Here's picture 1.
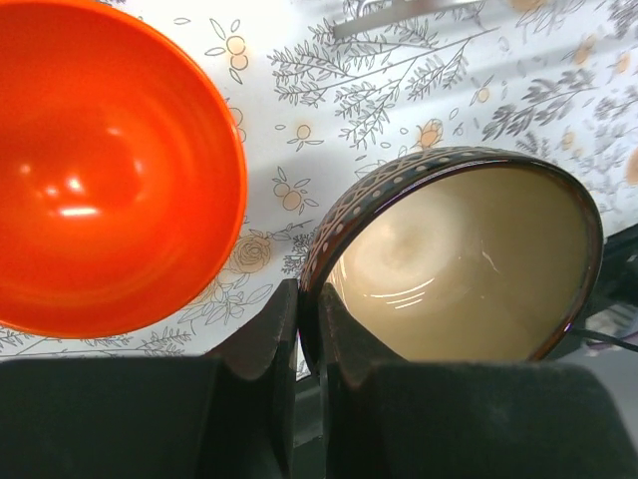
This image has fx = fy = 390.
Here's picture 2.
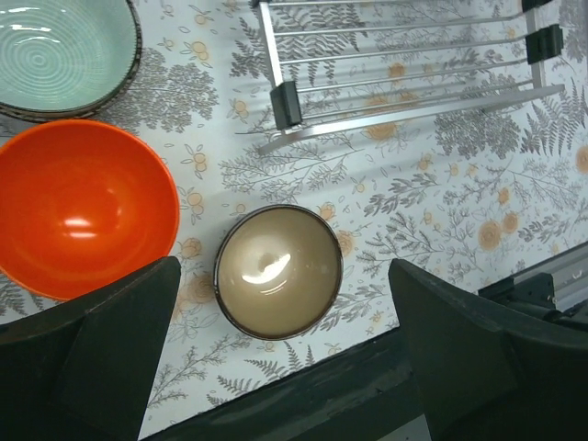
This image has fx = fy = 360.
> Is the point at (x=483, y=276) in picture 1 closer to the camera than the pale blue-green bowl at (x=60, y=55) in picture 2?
yes
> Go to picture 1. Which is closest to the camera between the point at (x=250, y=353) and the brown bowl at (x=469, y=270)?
the point at (x=250, y=353)
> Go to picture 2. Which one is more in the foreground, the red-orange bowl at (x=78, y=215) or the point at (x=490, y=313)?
the point at (x=490, y=313)
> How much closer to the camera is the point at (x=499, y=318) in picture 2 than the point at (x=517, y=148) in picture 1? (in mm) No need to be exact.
209 mm
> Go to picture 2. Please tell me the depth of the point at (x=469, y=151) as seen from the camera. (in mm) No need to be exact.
438 mm
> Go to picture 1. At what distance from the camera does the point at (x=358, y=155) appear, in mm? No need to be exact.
248 mm
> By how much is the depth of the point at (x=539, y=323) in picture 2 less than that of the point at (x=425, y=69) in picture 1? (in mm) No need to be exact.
159 mm
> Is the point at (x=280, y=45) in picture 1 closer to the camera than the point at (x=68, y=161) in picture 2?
yes
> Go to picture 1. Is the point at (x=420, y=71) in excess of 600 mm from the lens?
no
